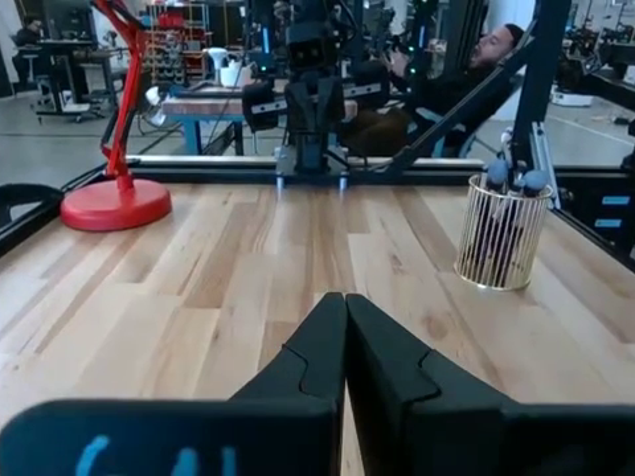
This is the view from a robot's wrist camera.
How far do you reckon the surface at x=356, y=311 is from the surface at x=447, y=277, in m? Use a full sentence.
The 3D distance between the surface at x=356, y=311 and the surface at x=447, y=277 comes to 0.399 m.
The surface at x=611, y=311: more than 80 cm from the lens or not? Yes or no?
no
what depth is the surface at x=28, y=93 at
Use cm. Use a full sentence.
The z-distance from the camera to the surface at x=28, y=93 is 452.2 cm.
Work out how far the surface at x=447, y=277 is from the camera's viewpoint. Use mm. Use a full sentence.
The range from the camera to the surface at x=447, y=277 is 468 mm.
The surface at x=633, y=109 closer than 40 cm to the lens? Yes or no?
no
